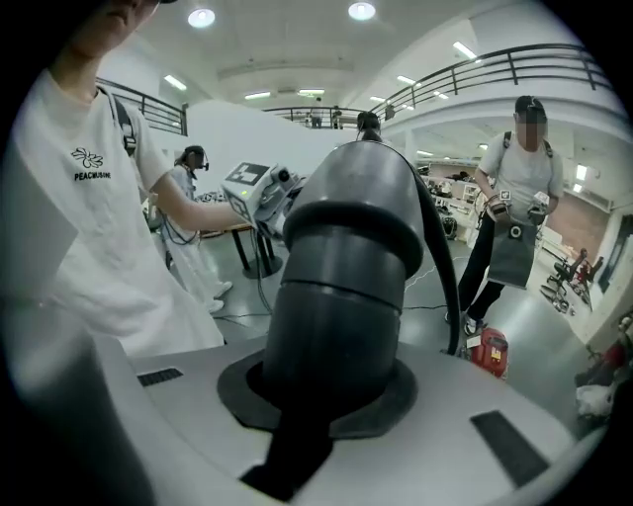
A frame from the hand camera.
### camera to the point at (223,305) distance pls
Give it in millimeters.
1435mm or so.

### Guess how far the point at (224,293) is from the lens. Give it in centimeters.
Roughly 162.1cm.

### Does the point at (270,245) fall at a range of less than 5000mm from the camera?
yep

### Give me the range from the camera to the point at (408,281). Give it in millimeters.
I'd estimate 1606mm.

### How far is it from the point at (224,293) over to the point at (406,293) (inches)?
~82.8in

